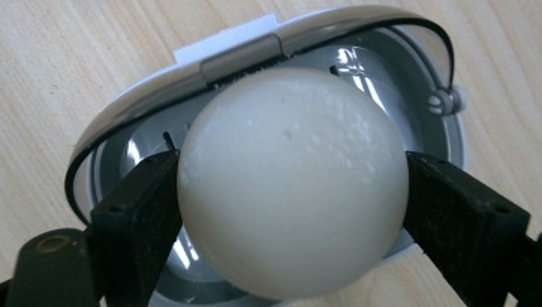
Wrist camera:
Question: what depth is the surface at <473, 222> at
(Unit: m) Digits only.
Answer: 0.069

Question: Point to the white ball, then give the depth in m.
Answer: <291, 186>, 0.077 m

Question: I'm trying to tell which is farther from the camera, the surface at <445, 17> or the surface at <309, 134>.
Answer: surface at <445, 17>

